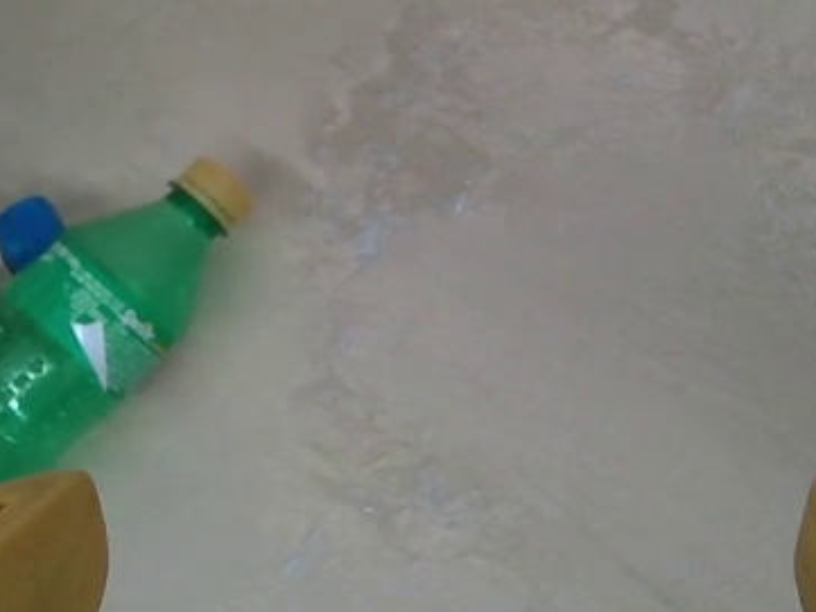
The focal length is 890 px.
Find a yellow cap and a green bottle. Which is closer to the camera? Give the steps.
Yellow cap: pixel (206, 181), depth ≈ 35.4 cm
Green bottle: pixel (75, 333), depth ≈ 31.4 cm
Comparison: 31.4 < 35.4
Closer: green bottle
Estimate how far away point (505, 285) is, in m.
0.38
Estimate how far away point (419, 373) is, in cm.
36.1
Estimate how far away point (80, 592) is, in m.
0.09
